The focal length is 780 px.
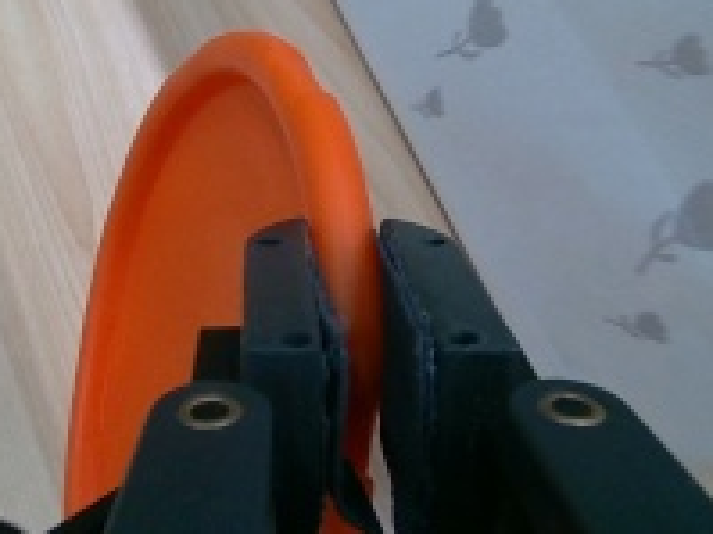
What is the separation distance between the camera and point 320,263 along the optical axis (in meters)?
0.109

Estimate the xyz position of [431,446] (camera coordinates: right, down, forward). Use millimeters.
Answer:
(7, 18, 81)

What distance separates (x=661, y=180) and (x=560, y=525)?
7.06 inches

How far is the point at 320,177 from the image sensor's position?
0.392 ft

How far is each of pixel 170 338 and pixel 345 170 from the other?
10.6 centimetres

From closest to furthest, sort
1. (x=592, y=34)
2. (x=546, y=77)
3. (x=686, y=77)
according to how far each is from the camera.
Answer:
(x=686, y=77) → (x=592, y=34) → (x=546, y=77)

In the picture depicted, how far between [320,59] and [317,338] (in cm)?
27.5

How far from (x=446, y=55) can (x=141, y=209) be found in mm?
130

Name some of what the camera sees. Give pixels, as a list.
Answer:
- orange plate (216, 220)

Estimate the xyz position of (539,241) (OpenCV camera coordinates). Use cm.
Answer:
(6.2, -0.9, 27.8)

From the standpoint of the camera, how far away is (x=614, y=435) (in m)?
0.072

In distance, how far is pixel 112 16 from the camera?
31.5 centimetres

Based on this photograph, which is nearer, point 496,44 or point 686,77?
point 686,77

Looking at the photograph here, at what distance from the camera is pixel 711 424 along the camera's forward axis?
0.249m

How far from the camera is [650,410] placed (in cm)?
26.5

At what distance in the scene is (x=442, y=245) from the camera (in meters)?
0.109

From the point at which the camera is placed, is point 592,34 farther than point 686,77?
Yes

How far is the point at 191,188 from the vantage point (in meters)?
0.203
